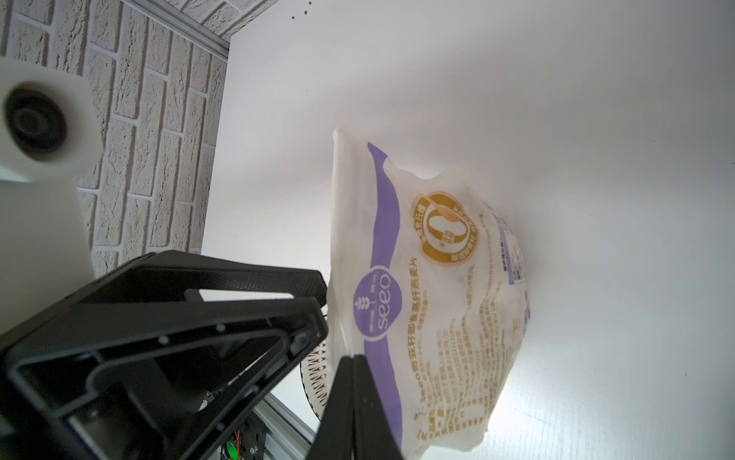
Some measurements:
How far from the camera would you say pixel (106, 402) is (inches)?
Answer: 3.4 in, roughly.
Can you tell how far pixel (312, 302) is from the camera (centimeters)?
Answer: Around 10.4 cm.
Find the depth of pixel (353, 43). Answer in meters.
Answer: About 0.398 m from the camera.
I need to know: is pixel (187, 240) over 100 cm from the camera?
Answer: no
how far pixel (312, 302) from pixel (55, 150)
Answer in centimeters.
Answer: Around 10.6 cm, point to point.
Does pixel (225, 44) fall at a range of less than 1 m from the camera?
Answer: yes
